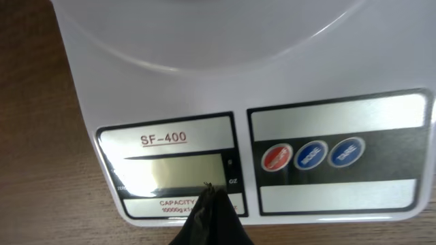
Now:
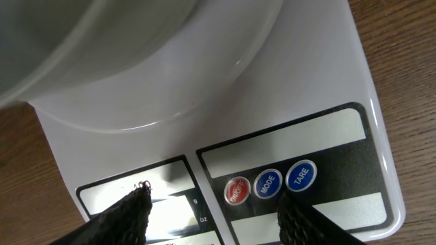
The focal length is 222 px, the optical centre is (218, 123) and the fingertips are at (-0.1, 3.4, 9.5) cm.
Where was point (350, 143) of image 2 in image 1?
[406, 128]
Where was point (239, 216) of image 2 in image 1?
[271, 183]
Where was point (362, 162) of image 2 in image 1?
[410, 150]
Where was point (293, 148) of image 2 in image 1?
[347, 124]
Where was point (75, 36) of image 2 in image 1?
out of view
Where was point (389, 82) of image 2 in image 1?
out of view
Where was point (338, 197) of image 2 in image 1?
[375, 178]
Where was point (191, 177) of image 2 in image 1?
[232, 136]
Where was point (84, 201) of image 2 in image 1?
[102, 144]
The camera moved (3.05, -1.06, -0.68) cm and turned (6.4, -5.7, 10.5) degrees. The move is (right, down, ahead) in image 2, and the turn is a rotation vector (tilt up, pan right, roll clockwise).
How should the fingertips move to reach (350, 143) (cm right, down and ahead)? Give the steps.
In image 1: (406, 128)
Lens distortion: small
Without the rotation = (406, 128) rotated by (-6.4, 5.7, -10.5) degrees = (447, 115)
Disparity in x = 447 - 350 = 97 px
Pixels from centre = 447 - 218 = 229 px
Depth = (focal length × move right - pixels from centre × move ahead) / disparity = (222 × 3.05 - 229 × (-0.68)) / 97 = (677.1 - (-155.72)) / 97 = 832.82 / 97 = 8.6 cm
Right of the camera = (x - centre x) × depth / focal length = (350 - 218) × 8.6 / 222 = 5.1 cm
Down from the camera = (y - centre y) × depth / focal length = (143 - 123) × 8.6 / 222 = 0.8 cm
Offset = (right, down, depth) - fingertips = (5.1, 0.8, 8.6) - (-0.1, 3.4, 9.5) = (5.2, -2.6, -0.9) cm
If I closed now, would that point be between the fingertips? no
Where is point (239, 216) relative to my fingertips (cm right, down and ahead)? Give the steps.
In image 1: (271, 183)
Lens distortion: small
Without the rotation = (271, 183) rotated by (-6.4, 5.7, -10.5) degrees = (311, 199)
Disparity in x = 311 - 239 = 72 px
Pixels from centre = 311 - 218 = 93 px
Depth = (focal length × move right - pixels from centre × move ahead) / disparity = (222 × 3.05 - 93 × (-0.68)) / 72 = (677.1 - (-63.24)) / 72 = 740.34 / 72 = 10.3 cm
Right of the camera = (x - centre x) × depth / focal length = (239 - 218) × 10.3 / 222 = 1.0 cm
Down from the camera = (y - centre y) × depth / focal length = (216 - 123) × 10.3 / 222 = 4.3 cm
Offset = (right, down, depth) - fingertips = (1.0, 4.3, 10.3) - (-0.1, 3.4, 9.5) = (1.1, 0.9, 0.8) cm
If I closed now, would that point be between the fingertips? maybe
